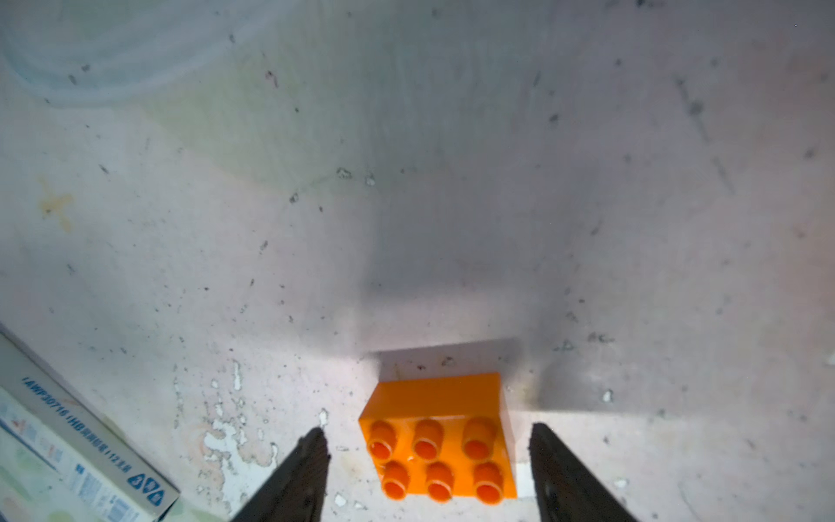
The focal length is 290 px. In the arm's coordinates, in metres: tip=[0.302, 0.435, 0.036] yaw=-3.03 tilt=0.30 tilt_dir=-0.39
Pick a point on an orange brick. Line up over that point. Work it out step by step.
Orange brick: pixel (439, 452)
Where the gripper would land: (423, 437)
Offset right in the picture ≈ 0.006 m
Offset up in the picture ≈ 0.003 m
Picture right, in the arm's axes = (cos(yaw), sin(yaw)) = (cos(-3.03), sin(-3.03)) = (-0.994, -0.111)
Picture up, in the arm's axes = (-sin(yaw), cos(yaw)) = (0.111, -0.994)
Move = offset right · picture right + offset up · picture up = 0.006 · (-0.994, -0.111) + 0.003 · (0.111, -0.994) = (-0.006, -0.004) m
Goal = tip + move = (0.302, 0.435) + (-0.006, -0.004) = (0.296, 0.431) m
Distance to move = √((-0.006)² + (-0.004)²) = 0.007 m
Lined up already (within 0.02 m)? 0.007 < 0.02, so yes
